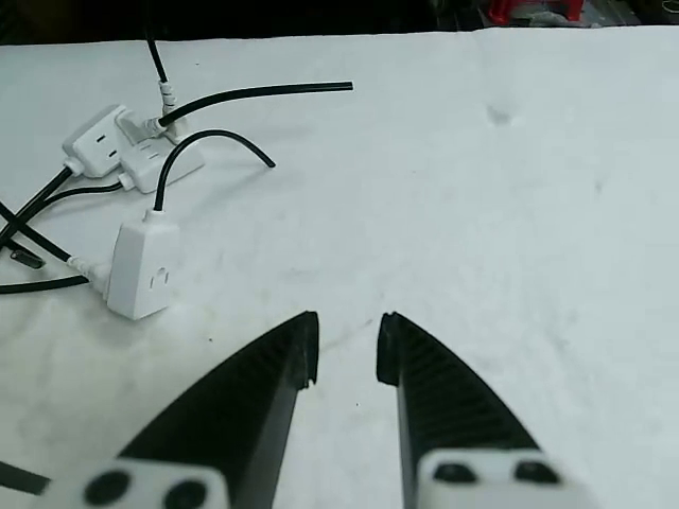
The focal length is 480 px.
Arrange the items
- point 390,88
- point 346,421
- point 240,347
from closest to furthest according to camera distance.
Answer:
1. point 346,421
2. point 240,347
3. point 390,88

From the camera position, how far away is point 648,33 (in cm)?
40.0

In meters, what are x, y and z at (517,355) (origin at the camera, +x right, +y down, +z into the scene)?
(0.084, 0.051, 0.241)

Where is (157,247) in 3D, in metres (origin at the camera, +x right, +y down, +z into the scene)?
(-0.095, -0.004, 0.238)

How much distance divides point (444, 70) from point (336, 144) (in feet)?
0.384

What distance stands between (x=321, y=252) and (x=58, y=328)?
5.79 inches

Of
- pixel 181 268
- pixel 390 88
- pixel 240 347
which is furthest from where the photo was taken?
pixel 390 88

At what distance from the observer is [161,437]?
8.4 cm

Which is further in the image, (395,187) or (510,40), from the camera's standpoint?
(510,40)

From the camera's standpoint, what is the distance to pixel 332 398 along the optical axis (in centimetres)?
23.2

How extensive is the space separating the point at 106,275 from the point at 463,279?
18.9 centimetres

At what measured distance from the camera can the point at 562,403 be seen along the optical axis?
22.7 centimetres

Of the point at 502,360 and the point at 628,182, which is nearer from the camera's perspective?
the point at 502,360

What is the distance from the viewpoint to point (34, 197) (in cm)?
29.4

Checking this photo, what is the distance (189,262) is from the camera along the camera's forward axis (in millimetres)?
280

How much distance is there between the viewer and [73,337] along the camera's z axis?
254 mm

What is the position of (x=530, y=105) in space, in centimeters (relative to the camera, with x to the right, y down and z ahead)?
(13.2, -10.9, 35.1)

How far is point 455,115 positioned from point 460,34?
10.5cm

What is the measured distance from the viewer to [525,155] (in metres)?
0.322

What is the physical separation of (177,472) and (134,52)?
42.1 cm

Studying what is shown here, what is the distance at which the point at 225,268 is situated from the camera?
0.906 ft

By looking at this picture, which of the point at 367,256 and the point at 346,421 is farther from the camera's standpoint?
the point at 367,256

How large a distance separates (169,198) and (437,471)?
276 millimetres
